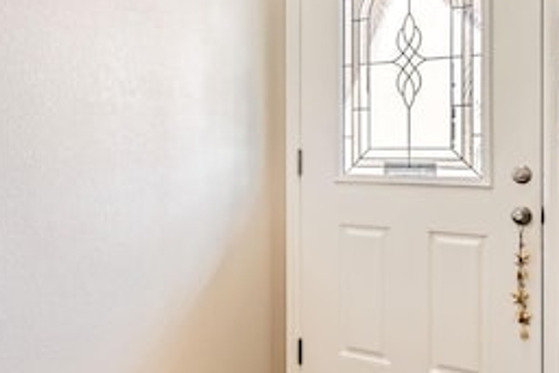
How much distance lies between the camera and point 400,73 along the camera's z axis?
2.20m

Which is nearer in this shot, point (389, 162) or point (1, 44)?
point (1, 44)

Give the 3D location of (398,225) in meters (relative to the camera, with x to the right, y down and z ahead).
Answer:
(0.44, 0.14, 2.24)

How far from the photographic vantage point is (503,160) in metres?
2.03

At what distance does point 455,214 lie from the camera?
2134 mm

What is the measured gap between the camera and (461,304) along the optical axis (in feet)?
7.04

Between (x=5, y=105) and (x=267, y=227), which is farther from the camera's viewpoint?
(x=267, y=227)

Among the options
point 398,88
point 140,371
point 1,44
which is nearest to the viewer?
point 1,44

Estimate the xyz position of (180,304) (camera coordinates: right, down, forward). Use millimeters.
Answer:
(-334, 387, 2010)

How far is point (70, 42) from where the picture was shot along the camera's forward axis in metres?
1.55

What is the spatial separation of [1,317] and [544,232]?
1.63 m

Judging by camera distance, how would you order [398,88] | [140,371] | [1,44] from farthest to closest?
1. [398,88]
2. [140,371]
3. [1,44]

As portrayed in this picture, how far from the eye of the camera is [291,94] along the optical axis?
241cm

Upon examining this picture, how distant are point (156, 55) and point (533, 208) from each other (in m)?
1.34

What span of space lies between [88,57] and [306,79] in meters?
1.00

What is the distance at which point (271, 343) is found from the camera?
8.34 ft

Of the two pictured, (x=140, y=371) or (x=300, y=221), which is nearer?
(x=140, y=371)

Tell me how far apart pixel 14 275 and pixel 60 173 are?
281 mm

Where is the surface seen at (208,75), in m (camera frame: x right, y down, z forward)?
(-0.25, -0.41, 2.09)

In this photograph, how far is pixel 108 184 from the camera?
5.59 ft

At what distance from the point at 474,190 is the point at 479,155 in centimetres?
12

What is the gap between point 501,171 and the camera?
6.68 ft

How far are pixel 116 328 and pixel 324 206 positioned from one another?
964mm
